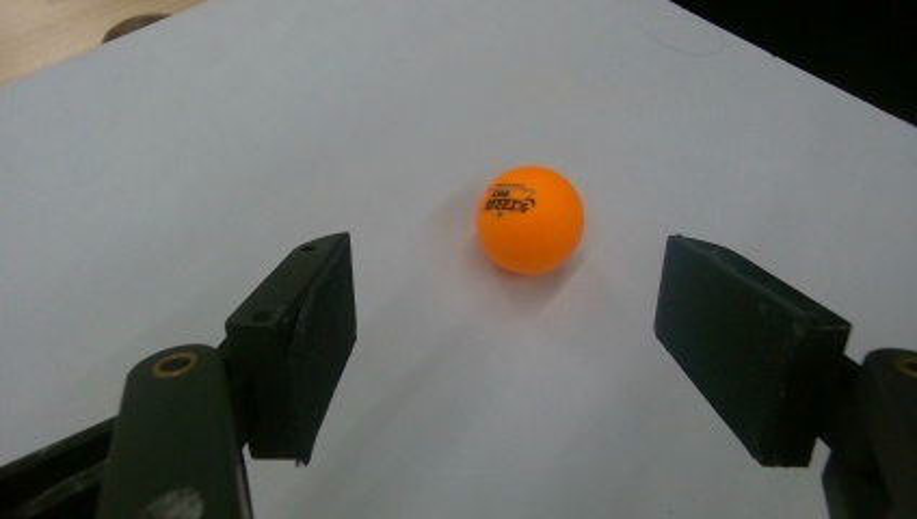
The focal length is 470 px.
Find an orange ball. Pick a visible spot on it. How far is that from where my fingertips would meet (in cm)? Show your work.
Where the fingertips would meet: pixel (500, 267), depth ≈ 11.2 cm
Orange ball: pixel (530, 206), depth ≈ 15.9 cm
Forward = object depth - fingertip depth = 15.9 - 11.2 = 4.7 cm
Right of the fingertips ≈ 1.5 cm
Down from the fingertips ≈ -2.0 cm
Total distance = √(forward² + right² + down²) = √(4.7² + 1.5² + (-2.0)²) = 5.3 cm
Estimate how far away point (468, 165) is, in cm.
21.3
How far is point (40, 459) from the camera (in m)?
0.06
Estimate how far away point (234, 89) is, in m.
0.22
